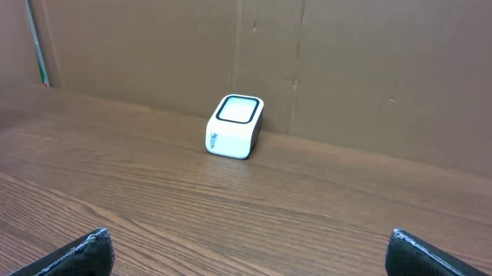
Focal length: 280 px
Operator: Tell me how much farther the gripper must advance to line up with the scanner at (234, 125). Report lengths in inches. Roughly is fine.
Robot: It's 17 inches.
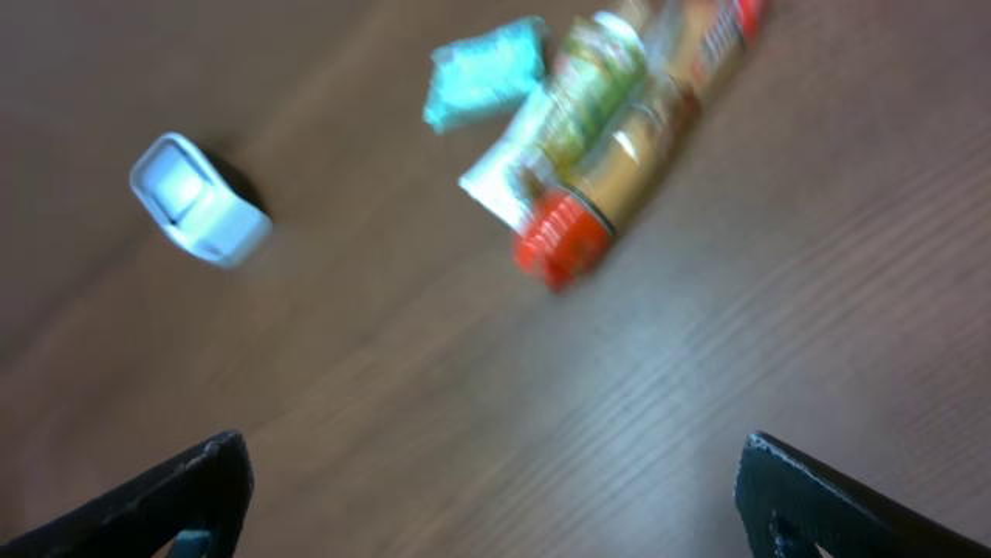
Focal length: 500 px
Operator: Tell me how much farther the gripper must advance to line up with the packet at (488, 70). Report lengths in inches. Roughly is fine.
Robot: It's 18 inches.
